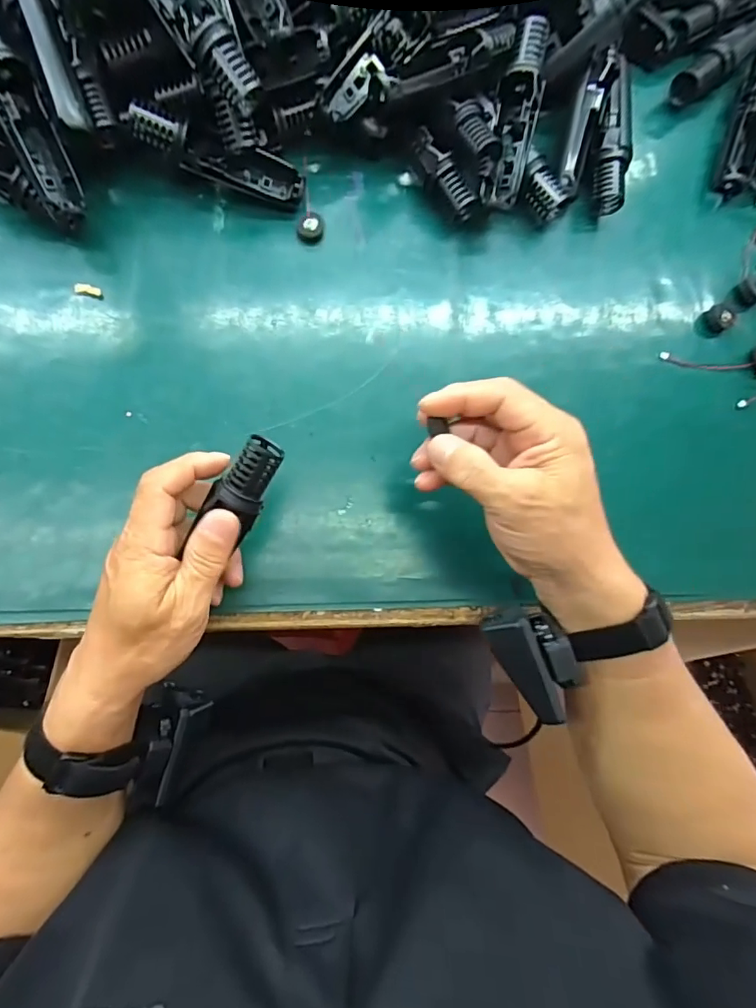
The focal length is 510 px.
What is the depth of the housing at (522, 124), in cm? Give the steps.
Endpoints: (533, 14), (500, 210)
Real span ~ 14.4 cm
Span in pixels = sqrt((533 - 500)**2 + (210 - 14)**2) = 199 px
Depth = focal length * real span / span in pixels = 510 * 14.4 / 199 = 36.9 cm
